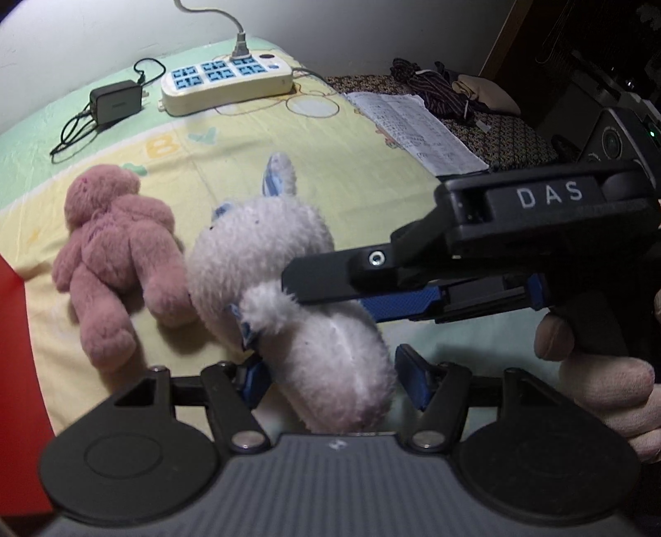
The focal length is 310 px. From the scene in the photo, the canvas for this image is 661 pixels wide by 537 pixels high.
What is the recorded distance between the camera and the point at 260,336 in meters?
0.117

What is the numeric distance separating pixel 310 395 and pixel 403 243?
0.068 metres

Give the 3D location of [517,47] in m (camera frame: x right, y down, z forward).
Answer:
(0.702, -0.901, 0.816)

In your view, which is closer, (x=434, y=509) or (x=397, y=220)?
(x=434, y=509)

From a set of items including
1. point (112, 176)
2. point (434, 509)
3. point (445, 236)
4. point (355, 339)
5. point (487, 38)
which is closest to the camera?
point (434, 509)

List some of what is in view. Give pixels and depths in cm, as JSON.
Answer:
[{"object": "bed", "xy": [339, 174], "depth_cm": 28.8}, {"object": "white rabbit toy", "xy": [265, 251], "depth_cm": 11.6}, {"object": "power strip", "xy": [226, 81], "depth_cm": 29.9}, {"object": "pink bear", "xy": [112, 256], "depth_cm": 15.6}]

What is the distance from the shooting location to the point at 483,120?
2.468ft

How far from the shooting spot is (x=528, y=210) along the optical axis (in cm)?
6.2

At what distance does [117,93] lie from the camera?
248 mm

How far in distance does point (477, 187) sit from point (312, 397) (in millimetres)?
94

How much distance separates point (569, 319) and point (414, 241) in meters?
0.074

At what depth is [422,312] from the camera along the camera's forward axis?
0.156 metres

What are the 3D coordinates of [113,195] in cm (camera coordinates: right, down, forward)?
(-16.4, -5.7, 17.2)

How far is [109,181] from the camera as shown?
169mm

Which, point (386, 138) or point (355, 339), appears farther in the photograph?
point (386, 138)

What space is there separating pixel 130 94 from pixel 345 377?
401 mm

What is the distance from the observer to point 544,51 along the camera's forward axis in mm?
882

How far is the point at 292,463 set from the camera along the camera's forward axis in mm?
52
